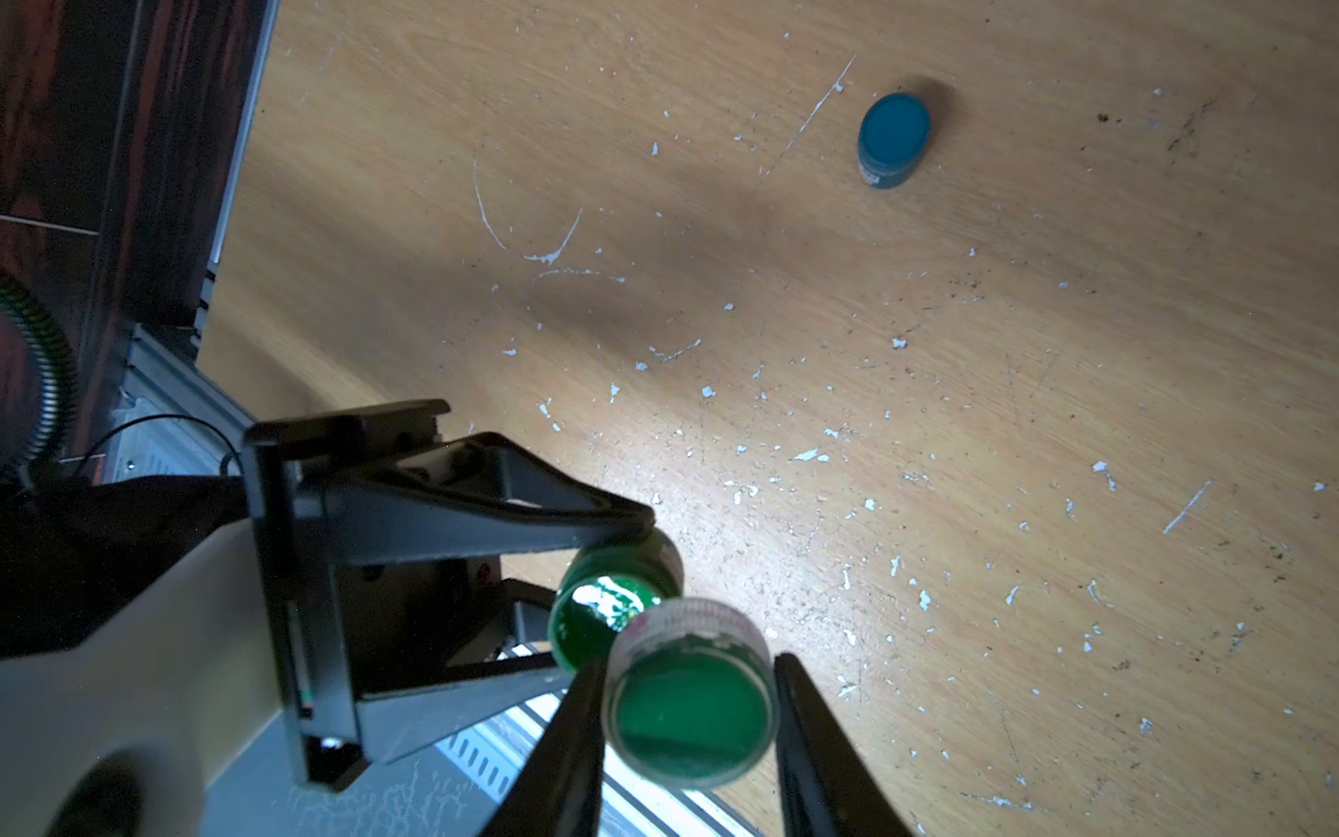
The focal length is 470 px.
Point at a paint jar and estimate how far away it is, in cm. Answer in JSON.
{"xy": [690, 716], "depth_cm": 7.8}
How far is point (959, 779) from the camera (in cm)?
28.3
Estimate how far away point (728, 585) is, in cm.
31.6
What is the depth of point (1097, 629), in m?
0.255
